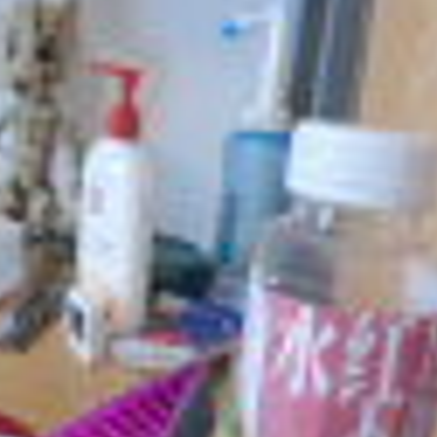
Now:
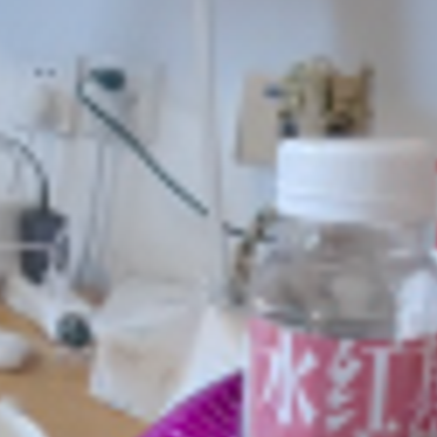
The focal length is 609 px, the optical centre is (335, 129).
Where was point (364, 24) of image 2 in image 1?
out of view
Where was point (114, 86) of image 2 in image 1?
out of view
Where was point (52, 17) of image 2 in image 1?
out of view
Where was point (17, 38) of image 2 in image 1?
out of view
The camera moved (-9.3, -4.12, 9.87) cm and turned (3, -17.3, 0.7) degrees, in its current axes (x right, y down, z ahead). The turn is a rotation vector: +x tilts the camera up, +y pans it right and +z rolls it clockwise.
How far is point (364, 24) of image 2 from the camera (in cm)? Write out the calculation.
Match in image 1: out of view, so can't triangulate
Depth ≈ 56.4 cm
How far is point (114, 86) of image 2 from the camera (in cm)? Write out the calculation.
Match in image 1: out of view, so can't triangulate
Depth ≈ 57.6 cm
